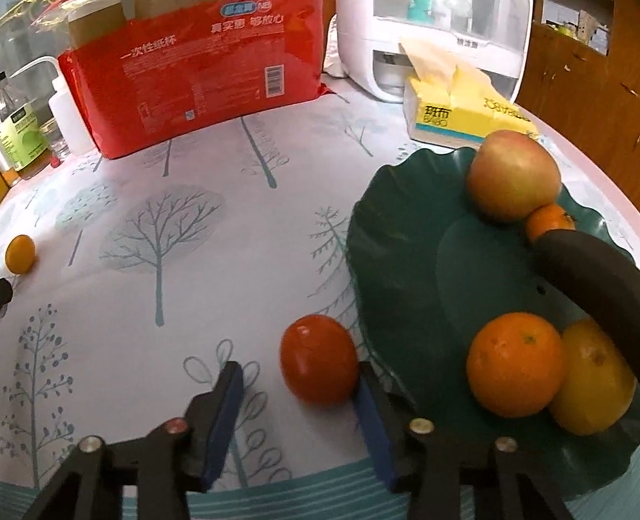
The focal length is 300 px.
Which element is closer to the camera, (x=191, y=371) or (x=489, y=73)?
(x=191, y=371)

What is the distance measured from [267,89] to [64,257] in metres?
0.271

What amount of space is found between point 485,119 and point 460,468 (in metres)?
0.287

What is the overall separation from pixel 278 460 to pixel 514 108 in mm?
360

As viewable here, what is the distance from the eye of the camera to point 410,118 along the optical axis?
277mm

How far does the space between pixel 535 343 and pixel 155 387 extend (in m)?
0.169

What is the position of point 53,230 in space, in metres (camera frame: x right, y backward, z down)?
(-0.251, -0.200, -0.036)

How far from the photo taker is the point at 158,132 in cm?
27.6

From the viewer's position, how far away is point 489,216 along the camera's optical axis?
0.577ft

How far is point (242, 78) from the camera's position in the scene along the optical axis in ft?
0.902

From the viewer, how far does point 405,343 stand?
0.381ft

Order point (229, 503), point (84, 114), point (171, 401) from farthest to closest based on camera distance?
1. point (84, 114)
2. point (171, 401)
3. point (229, 503)

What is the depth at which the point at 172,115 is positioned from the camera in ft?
0.882

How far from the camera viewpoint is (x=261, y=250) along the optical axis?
17.5 centimetres

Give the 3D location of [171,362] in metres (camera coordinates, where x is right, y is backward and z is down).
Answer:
(-0.073, -0.128, 0.049)

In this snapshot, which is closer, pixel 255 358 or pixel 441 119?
pixel 255 358

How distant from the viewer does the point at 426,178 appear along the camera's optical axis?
19.4 centimetres

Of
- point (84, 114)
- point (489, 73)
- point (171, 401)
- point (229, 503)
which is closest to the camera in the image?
point (229, 503)

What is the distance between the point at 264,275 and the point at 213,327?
40 mm

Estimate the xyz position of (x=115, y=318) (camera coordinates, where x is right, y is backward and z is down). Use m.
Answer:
(-0.119, -0.142, 0.032)

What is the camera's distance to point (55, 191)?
0.819 feet

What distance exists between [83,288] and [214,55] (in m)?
0.248

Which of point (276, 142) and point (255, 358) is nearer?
point (255, 358)
